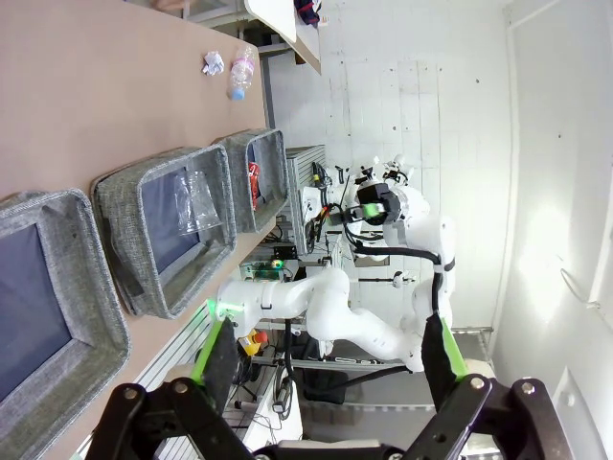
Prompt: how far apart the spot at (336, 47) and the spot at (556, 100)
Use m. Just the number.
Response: 2.24

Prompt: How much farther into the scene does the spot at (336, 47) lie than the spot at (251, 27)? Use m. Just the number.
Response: 0.61

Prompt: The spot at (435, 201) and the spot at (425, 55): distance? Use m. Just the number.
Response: 1.58

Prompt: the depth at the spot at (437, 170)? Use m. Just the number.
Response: 3.49

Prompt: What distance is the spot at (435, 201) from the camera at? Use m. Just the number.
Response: 3.60

